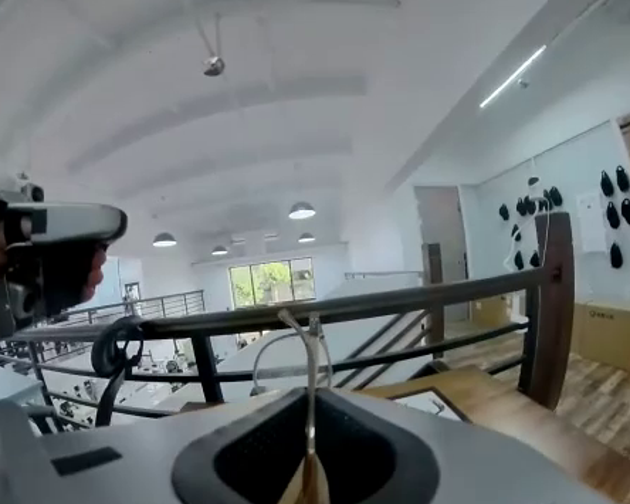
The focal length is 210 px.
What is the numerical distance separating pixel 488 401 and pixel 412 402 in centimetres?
20.6

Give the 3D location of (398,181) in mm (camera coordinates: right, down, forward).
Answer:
(1036, -910, 2571)

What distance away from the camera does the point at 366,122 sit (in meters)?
3.004

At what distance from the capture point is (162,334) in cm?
62.8

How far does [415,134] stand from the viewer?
5.857 feet

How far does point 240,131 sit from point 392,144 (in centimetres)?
238.2

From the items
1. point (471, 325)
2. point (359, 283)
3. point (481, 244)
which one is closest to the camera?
point (359, 283)

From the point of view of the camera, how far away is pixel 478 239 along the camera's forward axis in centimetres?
315.5

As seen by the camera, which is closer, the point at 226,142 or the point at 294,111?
the point at 294,111

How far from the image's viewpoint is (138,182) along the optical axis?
3671 millimetres

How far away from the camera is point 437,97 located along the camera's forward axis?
52.51 inches

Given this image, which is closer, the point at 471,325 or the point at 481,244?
the point at 471,325

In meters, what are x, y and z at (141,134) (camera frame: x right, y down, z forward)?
(-2.661, -1.903, 2.626)

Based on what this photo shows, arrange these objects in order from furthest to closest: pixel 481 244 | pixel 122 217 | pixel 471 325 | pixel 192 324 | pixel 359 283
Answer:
pixel 481 244
pixel 471 325
pixel 359 283
pixel 192 324
pixel 122 217

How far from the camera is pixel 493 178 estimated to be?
2790 mm

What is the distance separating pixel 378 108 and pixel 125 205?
5.631 meters

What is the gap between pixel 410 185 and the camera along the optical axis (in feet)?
10.415

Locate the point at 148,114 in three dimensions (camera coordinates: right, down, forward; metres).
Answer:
(-2.311, -2.003, 2.346)

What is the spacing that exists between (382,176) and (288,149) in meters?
1.974

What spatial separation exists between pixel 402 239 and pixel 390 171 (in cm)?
108.8

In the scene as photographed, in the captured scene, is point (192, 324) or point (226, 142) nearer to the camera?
point (192, 324)

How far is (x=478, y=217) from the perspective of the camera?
3.174 metres

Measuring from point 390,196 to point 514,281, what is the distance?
8.869 feet
